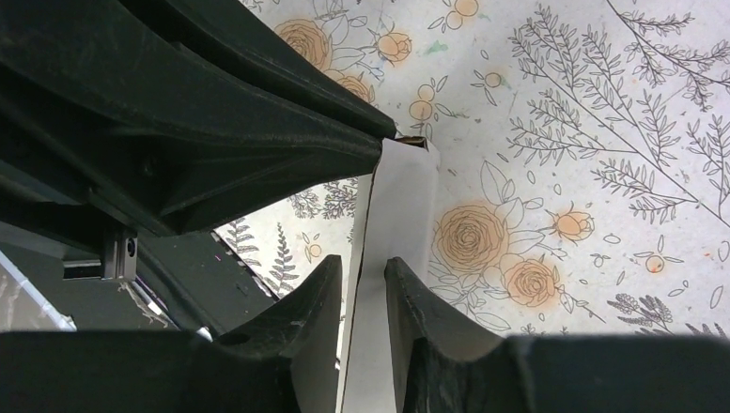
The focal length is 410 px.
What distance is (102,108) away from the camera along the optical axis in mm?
65

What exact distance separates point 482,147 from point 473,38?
0.196ft

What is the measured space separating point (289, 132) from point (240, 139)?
0.055 ft

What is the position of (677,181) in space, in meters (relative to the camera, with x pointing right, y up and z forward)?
(0.165, 0.013, 0.212)

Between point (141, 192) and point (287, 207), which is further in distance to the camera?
point (287, 207)

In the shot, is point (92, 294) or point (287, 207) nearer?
point (287, 207)

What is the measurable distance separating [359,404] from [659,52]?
8.94 inches

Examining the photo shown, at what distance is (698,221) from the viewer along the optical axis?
21.2cm

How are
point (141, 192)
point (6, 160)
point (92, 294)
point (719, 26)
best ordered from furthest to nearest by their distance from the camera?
point (92, 294)
point (719, 26)
point (141, 192)
point (6, 160)

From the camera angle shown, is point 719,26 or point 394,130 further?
point 719,26

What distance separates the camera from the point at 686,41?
20.8cm

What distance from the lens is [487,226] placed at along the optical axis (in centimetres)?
22.9

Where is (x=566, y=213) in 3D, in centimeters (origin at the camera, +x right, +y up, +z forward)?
(11.1, -0.4, 22.2)

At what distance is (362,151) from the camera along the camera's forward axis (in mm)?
130

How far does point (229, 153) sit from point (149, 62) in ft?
0.133

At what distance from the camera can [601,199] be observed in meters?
0.218

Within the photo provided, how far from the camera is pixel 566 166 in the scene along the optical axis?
0.220 m

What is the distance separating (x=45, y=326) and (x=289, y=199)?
196 millimetres

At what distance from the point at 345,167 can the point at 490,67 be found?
13.3 centimetres

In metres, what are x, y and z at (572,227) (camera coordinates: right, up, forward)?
(0.114, -0.012, 0.222)

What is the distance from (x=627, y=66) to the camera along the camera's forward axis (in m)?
0.213

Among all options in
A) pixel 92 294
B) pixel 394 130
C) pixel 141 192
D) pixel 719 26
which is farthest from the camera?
pixel 92 294

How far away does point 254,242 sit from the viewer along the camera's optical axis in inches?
9.86
